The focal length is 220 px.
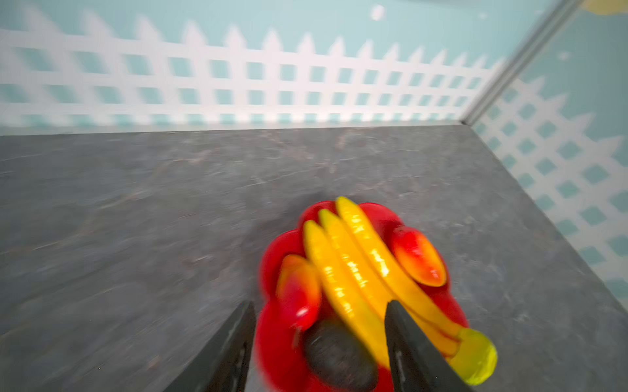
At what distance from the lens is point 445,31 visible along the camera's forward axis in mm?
439

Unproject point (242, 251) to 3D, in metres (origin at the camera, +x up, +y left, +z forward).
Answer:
(-0.079, 0.103, 0.305)

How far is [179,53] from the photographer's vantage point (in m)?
0.352

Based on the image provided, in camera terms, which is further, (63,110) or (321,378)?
(63,110)

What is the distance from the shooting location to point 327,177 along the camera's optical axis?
16.16 inches

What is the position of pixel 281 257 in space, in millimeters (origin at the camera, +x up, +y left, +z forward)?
(-77, 43, 271)

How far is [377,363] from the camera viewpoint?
243 millimetres

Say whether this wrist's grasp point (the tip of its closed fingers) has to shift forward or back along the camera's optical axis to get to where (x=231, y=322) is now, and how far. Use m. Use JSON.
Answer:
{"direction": "back", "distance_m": 0.017}

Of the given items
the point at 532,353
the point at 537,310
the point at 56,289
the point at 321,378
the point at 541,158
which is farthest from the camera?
the point at 541,158

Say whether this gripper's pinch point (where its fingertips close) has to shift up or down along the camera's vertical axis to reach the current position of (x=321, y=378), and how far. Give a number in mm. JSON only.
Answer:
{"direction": "down", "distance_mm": 120}

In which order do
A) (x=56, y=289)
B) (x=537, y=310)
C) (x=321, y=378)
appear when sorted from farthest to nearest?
1. (x=537, y=310)
2. (x=56, y=289)
3. (x=321, y=378)

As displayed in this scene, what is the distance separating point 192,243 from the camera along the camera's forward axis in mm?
298

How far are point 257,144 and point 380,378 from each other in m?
0.379

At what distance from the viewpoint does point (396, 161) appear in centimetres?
47.4

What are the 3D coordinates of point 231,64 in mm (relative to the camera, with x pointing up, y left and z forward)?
(207, 149, 384)

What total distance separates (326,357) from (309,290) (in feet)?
0.190

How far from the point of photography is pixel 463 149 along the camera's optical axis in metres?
0.548

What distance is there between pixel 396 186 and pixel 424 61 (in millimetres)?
271

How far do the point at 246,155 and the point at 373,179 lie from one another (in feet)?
0.801

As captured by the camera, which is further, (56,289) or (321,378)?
(56,289)

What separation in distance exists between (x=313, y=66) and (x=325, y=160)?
0.170 metres

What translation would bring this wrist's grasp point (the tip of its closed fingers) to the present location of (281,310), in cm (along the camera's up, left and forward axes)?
(-6.3, 3.4, 12.9)

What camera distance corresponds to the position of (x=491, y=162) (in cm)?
54.0

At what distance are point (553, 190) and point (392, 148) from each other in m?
0.375

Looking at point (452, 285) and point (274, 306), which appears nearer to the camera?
point (274, 306)

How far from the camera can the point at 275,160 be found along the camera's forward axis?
16.03 inches

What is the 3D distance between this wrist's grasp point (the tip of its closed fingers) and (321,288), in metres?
0.184
